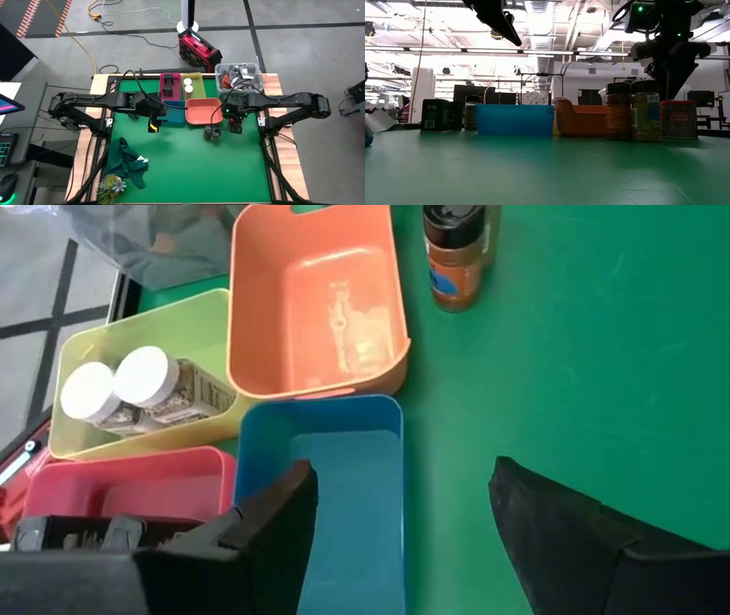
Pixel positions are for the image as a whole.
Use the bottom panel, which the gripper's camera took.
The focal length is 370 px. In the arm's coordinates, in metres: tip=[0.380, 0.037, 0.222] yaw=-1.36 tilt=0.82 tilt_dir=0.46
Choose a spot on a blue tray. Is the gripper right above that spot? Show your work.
Blue tray: at (332, 491)
Spot straight below the gripper: (451, 547)
Offset right in the picture: about -0.099 m
Offset up in the picture: about 0.049 m
Picture right, in the arm's axes = (cos(yaw), sin(yaw)) = (cos(-1.36), sin(-1.36)) = (0.209, -0.978)
Picture up, in the arm's axes = (-sin(yaw), cos(yaw)) = (0.978, 0.209)
Move = offset right * picture right + offset up * picture up = -0.099 * (0.209, -0.978) + 0.049 * (0.978, 0.209) = (0.027, 0.107) m
Goal = tip + move = (0.380, 0.037) + (0.027, 0.107) = (0.407, 0.144) m
Distance to move = sqrt(0.027^2 + 0.107^2) = 0.110 m
Lined up (within 0.02 m)? 0.110 >= 0.02, so no
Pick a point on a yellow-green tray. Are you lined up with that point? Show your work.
Yellow-green tray: at (80, 354)
Spot straight below the gripper: (451, 547)
Offset right in the picture: about -0.343 m
Offset up in the picture: about 0.184 m
Picture right, in the arm's axes = (cos(yaw), sin(yaw)) = (cos(-1.36), sin(-1.36)) = (0.209, -0.978)
Picture up, in the arm's axes = (-sin(yaw), cos(yaw)) = (0.978, 0.209)
Move = offset right * picture right + offset up * picture up = -0.343 * (0.209, -0.978) + 0.184 * (0.978, 0.209) = (0.108, 0.374) m
Goal = tip + move = (0.380, 0.037) + (0.108, 0.374) = (0.488, 0.411) m
Distance to move = sqrt(0.108^2 + 0.374^2) = 0.389 m
Lined up (within 0.02 m)? 0.389 >= 0.02, so no
